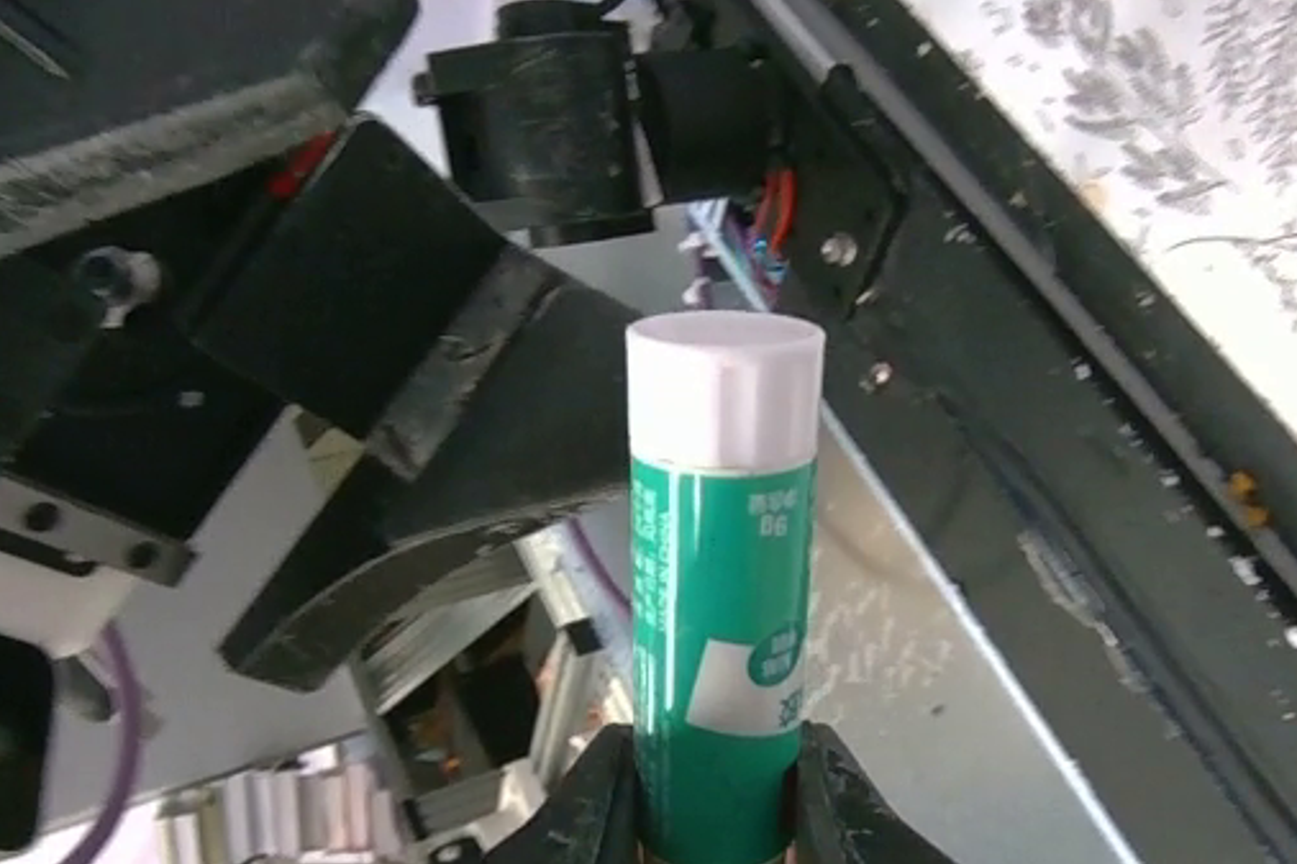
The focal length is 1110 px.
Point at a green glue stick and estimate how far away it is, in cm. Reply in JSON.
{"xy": [718, 365], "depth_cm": 10.3}
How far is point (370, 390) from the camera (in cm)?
21.1
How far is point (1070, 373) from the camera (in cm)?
38.7
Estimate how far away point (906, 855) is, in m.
0.094
